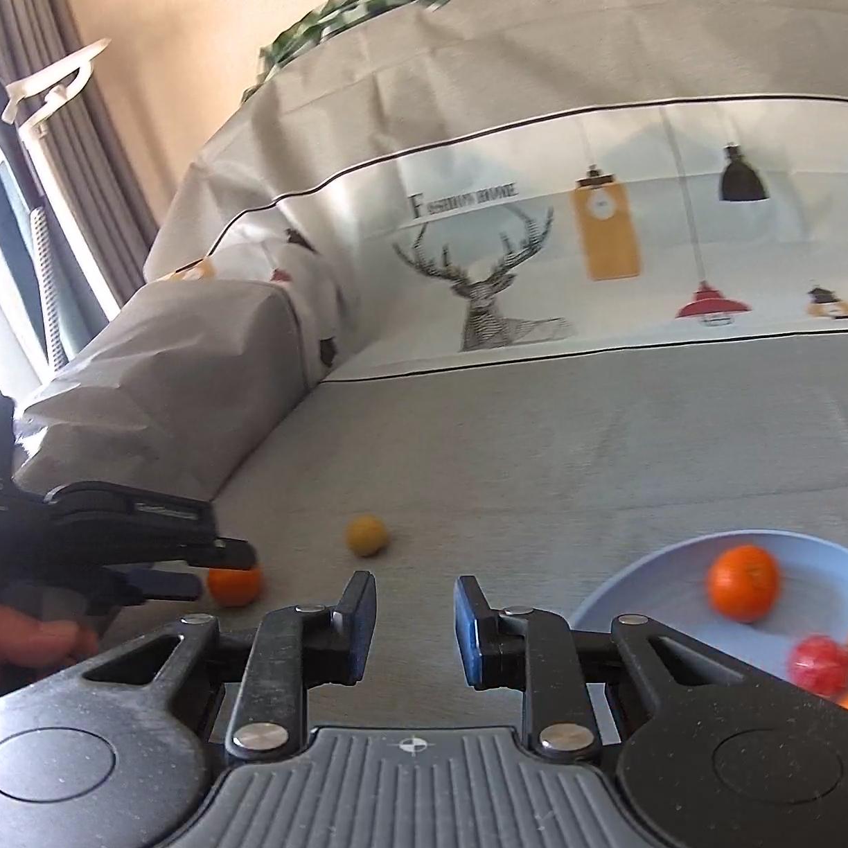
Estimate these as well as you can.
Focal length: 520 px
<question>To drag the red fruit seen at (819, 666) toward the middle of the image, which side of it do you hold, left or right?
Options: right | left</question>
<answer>left</answer>
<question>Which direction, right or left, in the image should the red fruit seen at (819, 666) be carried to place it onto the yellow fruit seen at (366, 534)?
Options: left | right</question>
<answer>left</answer>
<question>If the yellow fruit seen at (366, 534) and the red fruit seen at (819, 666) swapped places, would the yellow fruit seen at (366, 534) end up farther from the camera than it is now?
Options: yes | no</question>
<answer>no</answer>
